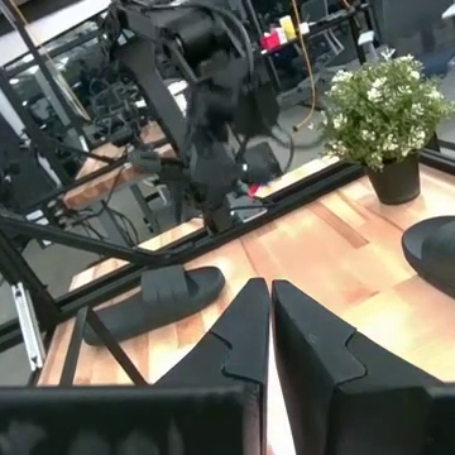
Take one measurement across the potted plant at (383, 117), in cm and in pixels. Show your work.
Real size ≈ 15.6 cm
Edge pixels: (362, 164), (411, 57)
Size in the image = sqrt((411 - 362)^2 + (164 - 57)^2) = 118 px
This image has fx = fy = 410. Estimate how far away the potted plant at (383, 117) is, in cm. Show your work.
Depth = focal length * real size / size in the image = 410 * 15.6 / 118 = 54.2 cm
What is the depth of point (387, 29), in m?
3.132
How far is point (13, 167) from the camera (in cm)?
190.7
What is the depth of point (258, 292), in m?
0.095
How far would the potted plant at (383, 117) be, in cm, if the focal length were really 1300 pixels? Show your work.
Depth = focal length * real size / size in the image = 1300 * 15.6 / 118 = 171.9 cm
